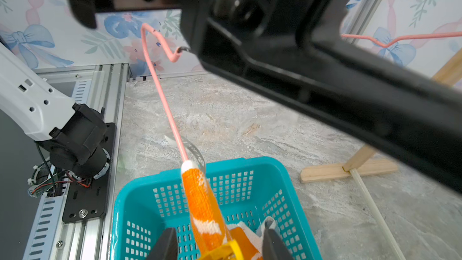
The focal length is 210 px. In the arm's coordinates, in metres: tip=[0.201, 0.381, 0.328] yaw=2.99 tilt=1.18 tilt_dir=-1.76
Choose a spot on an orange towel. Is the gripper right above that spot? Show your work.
Orange towel: at (200, 201)
Spot straight below the gripper: (223, 250)
Error right in the image: about -0.014 m
Error up in the image: about 0.025 m
Image right, in the arm's axes = (cos(yaw), sin(yaw)) = (cos(2.99), sin(2.99)) = (-0.989, 0.151)
Image up, in the arm's axes = (-sin(yaw), cos(yaw)) = (-0.151, -0.989)
Move = error right * image right + error up * image up = -0.014 * (-0.989, 0.151) + 0.025 * (-0.151, -0.989) = (0.010, -0.027) m
Goal = tip + move = (0.201, 0.381) + (0.010, -0.027) = (0.211, 0.354) m
Length of the move = sqrt(0.010^2 + (-0.027)^2) = 0.029 m
Lined up (within 0.02 m)? 0.029 >= 0.02, so no
